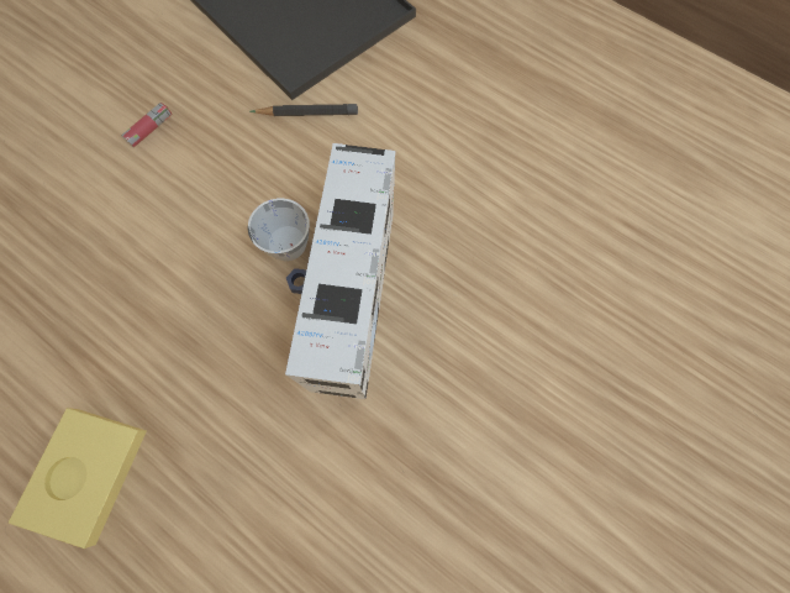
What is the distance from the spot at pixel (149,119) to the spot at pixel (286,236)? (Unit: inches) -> 7.1
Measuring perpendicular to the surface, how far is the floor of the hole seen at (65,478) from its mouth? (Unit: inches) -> 0.2
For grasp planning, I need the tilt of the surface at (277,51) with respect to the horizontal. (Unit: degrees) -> 0
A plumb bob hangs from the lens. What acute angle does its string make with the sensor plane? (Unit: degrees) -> 72
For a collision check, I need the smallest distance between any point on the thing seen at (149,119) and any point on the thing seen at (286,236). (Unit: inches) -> 6.2
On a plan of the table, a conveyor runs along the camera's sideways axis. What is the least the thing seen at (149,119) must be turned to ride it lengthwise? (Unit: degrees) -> 52
